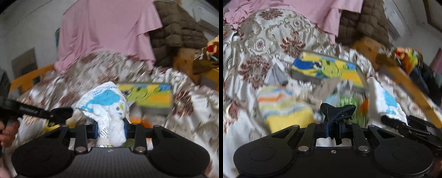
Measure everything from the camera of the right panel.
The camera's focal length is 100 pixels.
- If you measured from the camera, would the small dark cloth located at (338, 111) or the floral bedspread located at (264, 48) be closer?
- The closer one is the small dark cloth.
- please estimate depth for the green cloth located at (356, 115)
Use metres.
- The camera is 0.294 m from the green cloth located at (356, 115).
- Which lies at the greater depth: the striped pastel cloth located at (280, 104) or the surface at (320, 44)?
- That's the surface at (320, 44).
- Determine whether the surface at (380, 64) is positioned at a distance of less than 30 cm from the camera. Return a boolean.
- false
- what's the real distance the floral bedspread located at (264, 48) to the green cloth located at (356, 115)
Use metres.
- ~0.486 m
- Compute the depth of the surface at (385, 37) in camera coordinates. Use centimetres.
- It's 79.2 cm away.
